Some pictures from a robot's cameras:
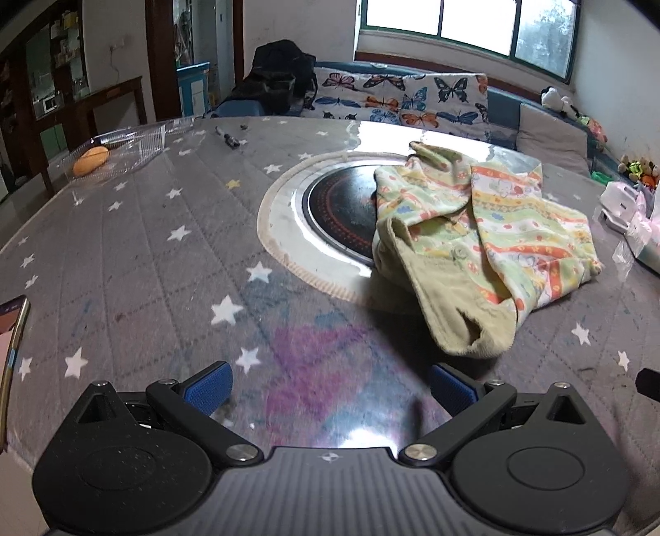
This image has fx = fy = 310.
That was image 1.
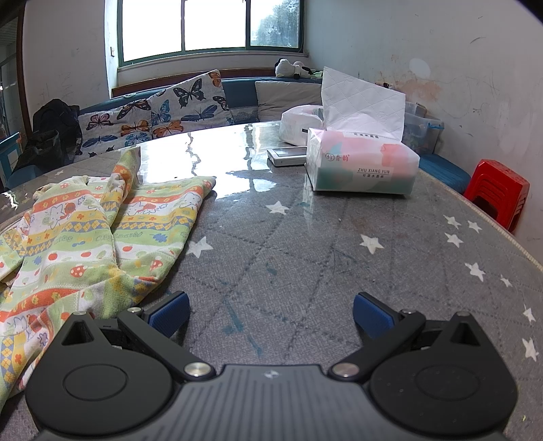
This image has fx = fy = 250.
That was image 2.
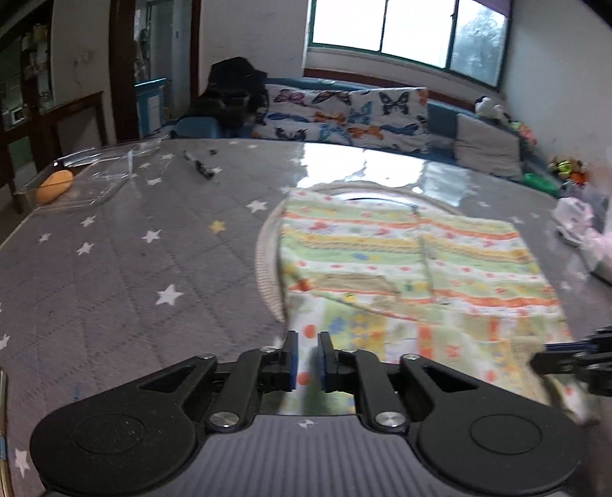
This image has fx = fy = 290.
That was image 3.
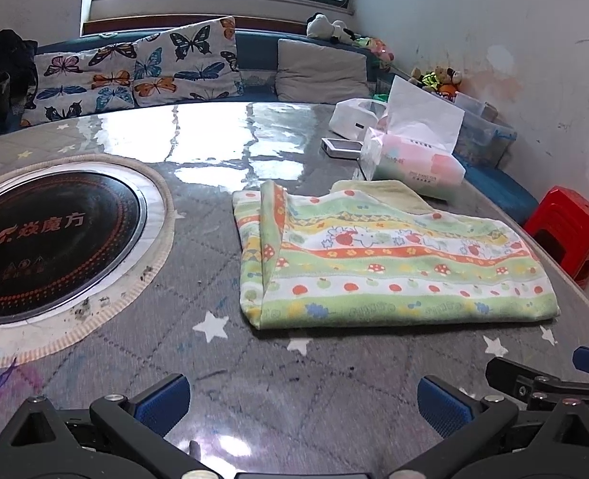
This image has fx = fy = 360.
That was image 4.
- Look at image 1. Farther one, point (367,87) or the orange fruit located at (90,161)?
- point (367,87)
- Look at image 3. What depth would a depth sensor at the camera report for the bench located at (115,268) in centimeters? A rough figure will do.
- roughly 23 centimeters
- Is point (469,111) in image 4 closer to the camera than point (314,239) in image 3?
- nope
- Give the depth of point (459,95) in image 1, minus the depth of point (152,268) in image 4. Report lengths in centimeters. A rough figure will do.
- 126 centimeters
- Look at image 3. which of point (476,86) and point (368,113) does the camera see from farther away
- point (476,86)
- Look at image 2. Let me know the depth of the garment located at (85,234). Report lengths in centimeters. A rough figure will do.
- roughly 16 centimeters
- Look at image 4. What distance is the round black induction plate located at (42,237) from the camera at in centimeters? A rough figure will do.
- roughly 27 centimeters
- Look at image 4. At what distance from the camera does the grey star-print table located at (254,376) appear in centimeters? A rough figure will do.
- roughly 20 centimeters
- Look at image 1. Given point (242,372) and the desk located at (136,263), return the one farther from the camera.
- the desk located at (136,263)
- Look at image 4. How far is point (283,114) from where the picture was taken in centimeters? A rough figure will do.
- roughly 62 centimeters
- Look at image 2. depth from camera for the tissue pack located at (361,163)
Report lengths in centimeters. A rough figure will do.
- roughly 24 centimeters
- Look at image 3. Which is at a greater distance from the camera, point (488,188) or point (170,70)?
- point (170,70)
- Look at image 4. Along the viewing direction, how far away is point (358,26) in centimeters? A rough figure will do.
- roughly 269 centimeters
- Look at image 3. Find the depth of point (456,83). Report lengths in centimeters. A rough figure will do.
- roughly 211 centimeters
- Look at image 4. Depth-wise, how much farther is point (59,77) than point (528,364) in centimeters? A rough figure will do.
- roughly 116 centimeters
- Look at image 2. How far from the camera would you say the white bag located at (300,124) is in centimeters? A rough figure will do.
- roughly 37 centimeters
